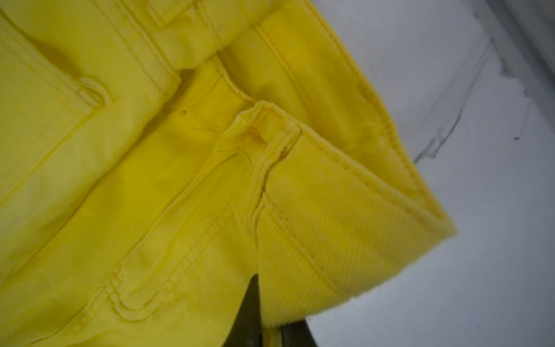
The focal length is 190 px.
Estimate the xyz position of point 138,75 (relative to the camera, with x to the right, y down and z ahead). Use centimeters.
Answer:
(-6.2, -4.3, 9.2)

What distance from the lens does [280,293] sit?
0.07 metres

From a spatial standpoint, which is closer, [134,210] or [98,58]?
[98,58]

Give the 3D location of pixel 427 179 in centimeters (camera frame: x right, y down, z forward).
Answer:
(9.5, 0.4, 11.6)

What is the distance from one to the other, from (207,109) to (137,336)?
0.14 m

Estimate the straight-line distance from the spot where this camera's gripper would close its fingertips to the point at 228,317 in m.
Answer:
0.04

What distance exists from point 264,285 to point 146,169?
0.316 ft

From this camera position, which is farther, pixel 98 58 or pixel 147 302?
pixel 147 302

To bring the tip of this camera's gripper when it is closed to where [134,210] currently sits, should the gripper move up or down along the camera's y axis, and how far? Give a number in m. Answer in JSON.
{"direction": "up", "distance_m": 0.028}

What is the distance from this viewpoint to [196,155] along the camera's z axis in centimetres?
11.9

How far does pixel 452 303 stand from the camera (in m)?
0.11

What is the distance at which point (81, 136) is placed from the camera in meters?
0.09

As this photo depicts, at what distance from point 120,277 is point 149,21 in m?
0.14

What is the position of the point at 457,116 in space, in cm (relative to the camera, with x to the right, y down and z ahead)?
(11.1, -3.1, 11.4)

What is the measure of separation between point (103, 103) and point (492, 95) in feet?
0.68

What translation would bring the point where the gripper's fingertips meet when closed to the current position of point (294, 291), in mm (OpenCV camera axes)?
(10, -10, -23)

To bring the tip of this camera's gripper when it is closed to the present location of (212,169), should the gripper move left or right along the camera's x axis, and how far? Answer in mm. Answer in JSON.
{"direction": "left", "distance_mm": 33}

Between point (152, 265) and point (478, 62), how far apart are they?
228 millimetres

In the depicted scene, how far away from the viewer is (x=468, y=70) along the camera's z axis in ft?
0.37

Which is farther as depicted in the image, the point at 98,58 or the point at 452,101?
the point at 452,101

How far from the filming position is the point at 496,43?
111mm

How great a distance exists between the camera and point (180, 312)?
12.1 centimetres

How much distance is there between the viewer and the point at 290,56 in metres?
0.11

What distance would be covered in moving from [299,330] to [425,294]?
10.3 cm

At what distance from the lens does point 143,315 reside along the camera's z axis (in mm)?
123
